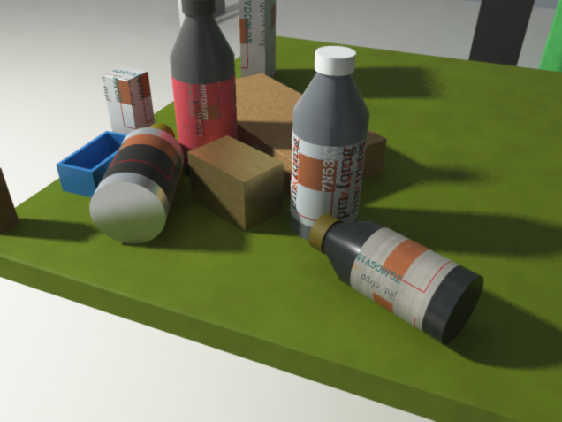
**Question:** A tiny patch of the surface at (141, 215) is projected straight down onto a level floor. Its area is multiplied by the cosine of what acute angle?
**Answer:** Around 90°.

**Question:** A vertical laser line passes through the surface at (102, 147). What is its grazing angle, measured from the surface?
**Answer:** Around 0°.

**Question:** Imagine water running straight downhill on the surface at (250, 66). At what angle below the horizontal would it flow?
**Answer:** Around 90°.

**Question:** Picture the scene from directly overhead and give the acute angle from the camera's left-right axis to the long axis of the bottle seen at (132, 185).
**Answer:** Around 90°.

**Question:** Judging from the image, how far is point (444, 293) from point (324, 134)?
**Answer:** Around 5.7in.

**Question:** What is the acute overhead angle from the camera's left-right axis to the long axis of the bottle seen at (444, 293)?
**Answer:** Around 44°.

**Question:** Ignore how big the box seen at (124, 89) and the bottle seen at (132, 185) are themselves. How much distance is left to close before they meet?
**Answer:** Around 0.7in.

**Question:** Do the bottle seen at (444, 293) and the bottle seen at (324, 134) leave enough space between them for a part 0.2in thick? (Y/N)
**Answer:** Y.

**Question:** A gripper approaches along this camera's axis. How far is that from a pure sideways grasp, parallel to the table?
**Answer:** Around 34°.

